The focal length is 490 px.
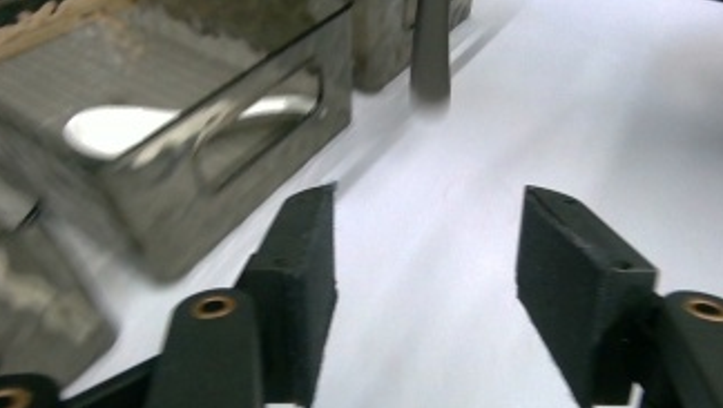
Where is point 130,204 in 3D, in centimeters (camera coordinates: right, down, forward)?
(-8.6, 0.0, 18.5)

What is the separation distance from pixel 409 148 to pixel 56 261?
7.29 inches

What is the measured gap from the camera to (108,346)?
7.94 inches

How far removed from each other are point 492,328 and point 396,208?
8.0 centimetres

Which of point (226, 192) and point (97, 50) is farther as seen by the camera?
point (97, 50)

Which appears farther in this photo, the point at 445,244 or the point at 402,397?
the point at 445,244

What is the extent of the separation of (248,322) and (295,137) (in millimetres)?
196

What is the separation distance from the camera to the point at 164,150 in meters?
0.183

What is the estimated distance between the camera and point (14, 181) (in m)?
0.251

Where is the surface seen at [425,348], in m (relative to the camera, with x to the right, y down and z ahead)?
(0.027, 0.060, 0.202)

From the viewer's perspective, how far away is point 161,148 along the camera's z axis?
182 millimetres

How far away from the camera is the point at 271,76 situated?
215 millimetres

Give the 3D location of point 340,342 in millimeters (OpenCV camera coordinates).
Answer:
(-9, 58, 205)

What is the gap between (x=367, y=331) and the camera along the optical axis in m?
0.208

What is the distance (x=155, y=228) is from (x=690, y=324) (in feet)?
0.616

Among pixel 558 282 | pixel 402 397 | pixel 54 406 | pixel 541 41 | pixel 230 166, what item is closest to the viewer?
pixel 54 406

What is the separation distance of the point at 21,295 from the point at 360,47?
0.706 feet

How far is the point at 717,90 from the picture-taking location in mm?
325

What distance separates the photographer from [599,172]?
271mm

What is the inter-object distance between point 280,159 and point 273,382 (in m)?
0.181

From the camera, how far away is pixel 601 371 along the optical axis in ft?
0.239

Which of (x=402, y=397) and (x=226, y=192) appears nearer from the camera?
(x=402, y=397)

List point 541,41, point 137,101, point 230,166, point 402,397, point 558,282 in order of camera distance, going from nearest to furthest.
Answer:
point 558,282, point 402,397, point 230,166, point 137,101, point 541,41
